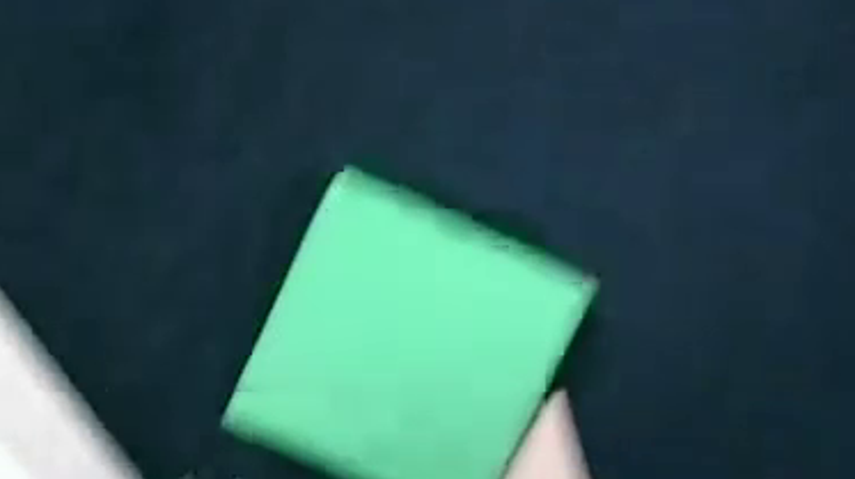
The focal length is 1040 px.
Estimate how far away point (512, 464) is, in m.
0.134
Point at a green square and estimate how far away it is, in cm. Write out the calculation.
Pixel: (418, 328)
Opposite edges: (281, 293), (535, 410)
Size in pixels = √((535 - 281)² + (410 - 293)²) = 280 px
Real size ≈ 3.5 cm
Depth = focal length · real size / size in pixels = 1040 · 3.5 / 280 = 13.0 cm
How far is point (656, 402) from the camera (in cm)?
14.2
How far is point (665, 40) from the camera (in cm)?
13.7
